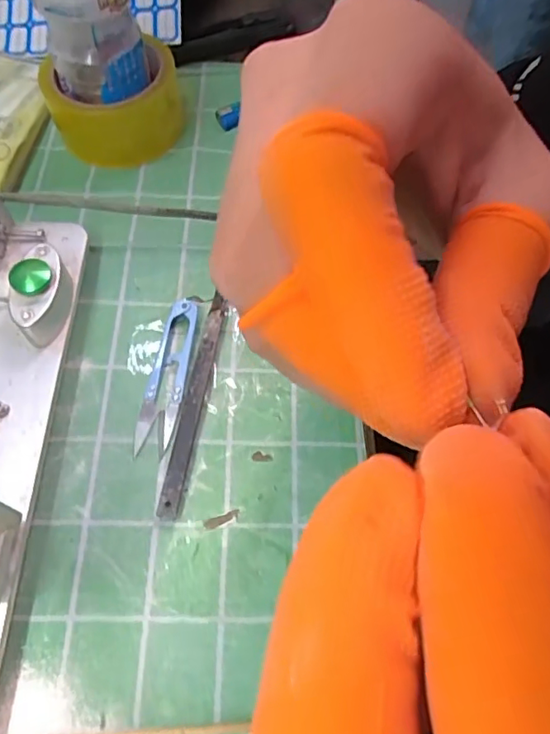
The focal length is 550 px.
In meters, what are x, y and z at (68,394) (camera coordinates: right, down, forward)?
(-0.127, 0.017, 0.338)

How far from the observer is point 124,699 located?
26.5 cm

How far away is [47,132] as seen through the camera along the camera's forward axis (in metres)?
0.434

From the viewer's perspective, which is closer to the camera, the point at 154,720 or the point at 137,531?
the point at 154,720

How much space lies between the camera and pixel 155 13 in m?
0.466

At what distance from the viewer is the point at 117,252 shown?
38.9 cm

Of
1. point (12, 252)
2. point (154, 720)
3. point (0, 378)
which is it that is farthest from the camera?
point (12, 252)

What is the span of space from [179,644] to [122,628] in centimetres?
3.0

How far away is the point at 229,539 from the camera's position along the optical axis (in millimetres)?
300

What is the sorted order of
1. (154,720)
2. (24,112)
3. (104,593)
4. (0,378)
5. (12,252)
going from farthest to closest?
(24,112), (12,252), (0,378), (104,593), (154,720)

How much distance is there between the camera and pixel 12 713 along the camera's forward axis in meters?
0.262

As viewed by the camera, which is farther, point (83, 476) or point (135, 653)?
point (83, 476)

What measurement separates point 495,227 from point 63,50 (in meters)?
0.353

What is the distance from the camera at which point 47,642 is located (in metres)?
0.277

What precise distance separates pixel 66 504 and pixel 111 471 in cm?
3.0

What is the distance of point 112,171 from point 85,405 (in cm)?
19.4

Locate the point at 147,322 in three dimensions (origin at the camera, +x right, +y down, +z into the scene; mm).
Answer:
(-85, -29, 364)

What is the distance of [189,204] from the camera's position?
413 mm

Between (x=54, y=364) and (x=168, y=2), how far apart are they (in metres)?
0.363

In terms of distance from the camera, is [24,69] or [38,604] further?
[24,69]

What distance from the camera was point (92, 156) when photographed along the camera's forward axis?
1.349 ft

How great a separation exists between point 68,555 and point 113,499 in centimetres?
3.6

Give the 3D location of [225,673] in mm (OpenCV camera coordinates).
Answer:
(-25, 152, 272)
